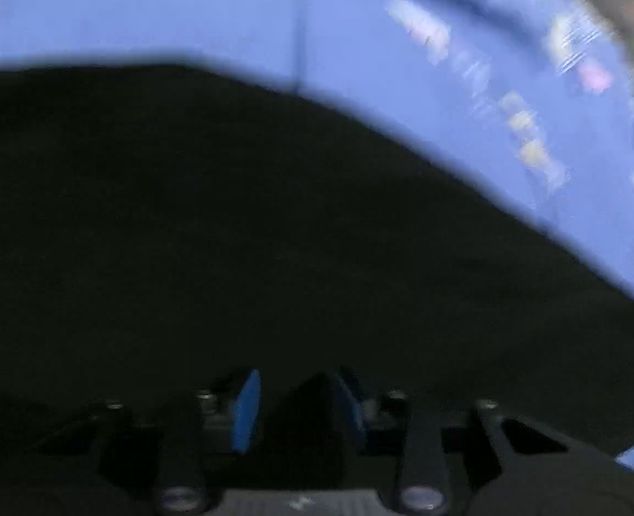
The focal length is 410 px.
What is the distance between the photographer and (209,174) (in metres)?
0.180

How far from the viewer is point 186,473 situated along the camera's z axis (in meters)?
0.062

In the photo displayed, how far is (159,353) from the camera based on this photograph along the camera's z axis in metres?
0.138

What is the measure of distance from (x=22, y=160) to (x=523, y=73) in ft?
1.892

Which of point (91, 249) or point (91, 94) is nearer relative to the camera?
point (91, 249)

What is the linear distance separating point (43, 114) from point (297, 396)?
171 mm

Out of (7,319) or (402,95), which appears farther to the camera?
(402,95)

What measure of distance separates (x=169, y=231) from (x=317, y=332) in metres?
0.074

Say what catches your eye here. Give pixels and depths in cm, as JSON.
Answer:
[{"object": "blue patterned bed sheet", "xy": [126, 1], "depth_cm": 21.1}, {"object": "black pants", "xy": [180, 234], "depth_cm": 16.2}]

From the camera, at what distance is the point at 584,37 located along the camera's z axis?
559 mm

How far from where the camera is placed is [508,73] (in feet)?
1.456

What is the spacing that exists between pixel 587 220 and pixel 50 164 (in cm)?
45.9

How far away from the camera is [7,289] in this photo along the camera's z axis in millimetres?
120

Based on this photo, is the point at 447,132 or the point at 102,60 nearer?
the point at 102,60

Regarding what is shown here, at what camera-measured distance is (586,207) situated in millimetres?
384

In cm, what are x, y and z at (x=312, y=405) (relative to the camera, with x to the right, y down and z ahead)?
(-0.1, 5.8, 15.4)

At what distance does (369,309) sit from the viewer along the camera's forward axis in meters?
0.187

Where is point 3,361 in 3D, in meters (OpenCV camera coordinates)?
(-0.110, 0.035, 0.110)
